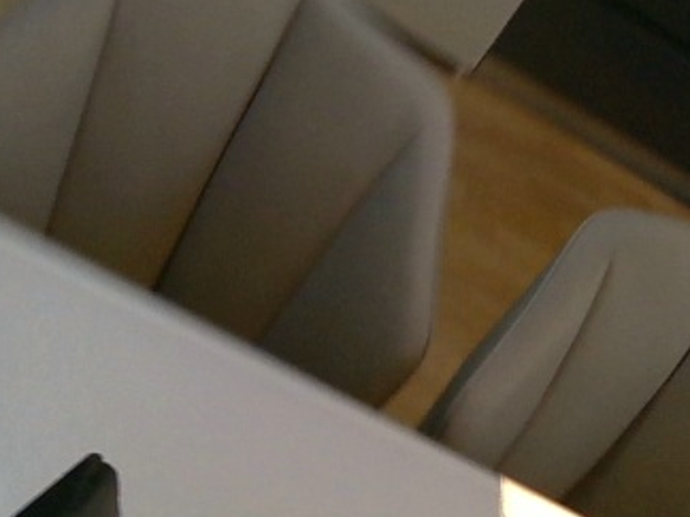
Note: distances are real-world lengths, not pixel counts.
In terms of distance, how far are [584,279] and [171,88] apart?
0.399 meters

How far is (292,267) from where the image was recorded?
795 millimetres

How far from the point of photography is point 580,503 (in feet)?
2.903

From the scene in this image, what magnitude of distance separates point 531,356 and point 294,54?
333 millimetres

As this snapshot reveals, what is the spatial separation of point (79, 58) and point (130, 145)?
0.279 ft

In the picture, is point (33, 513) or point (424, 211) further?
point (424, 211)

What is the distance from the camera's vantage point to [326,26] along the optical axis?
747 millimetres

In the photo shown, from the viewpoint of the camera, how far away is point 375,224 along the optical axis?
0.760 metres

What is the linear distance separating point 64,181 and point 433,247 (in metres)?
0.329

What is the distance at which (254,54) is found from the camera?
0.740 metres

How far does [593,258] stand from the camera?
0.773 metres

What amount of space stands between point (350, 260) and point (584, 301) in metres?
0.213

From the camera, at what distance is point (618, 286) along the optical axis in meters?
0.779

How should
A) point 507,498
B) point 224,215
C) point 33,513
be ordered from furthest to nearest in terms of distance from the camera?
1. point 224,215
2. point 507,498
3. point 33,513

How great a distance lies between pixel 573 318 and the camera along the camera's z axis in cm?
75.8

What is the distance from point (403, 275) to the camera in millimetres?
738

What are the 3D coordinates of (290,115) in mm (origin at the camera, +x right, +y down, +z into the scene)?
(-48, -124, 754)

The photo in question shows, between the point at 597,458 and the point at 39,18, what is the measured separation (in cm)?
64.4

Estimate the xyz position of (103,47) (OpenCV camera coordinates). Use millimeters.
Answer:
(-199, -173, 708)

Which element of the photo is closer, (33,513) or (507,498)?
(33,513)

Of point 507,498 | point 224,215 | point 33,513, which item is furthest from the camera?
point 224,215

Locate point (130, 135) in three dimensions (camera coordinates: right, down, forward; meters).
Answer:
(-0.185, -0.106, 0.740)

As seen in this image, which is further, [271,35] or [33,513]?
[271,35]
